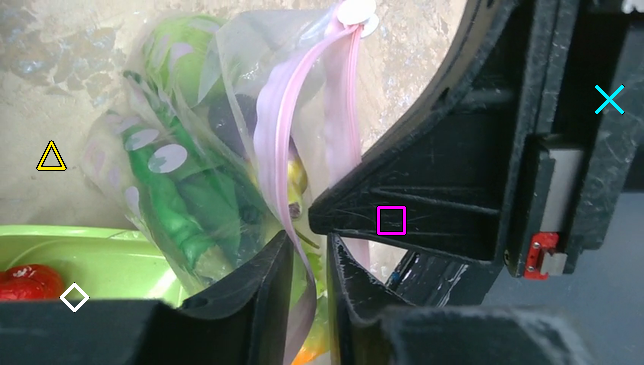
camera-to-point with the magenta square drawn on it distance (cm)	14.1
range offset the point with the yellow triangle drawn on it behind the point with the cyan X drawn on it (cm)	25.2
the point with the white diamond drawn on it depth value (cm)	32.8
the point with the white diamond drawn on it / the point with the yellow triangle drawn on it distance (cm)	14.8
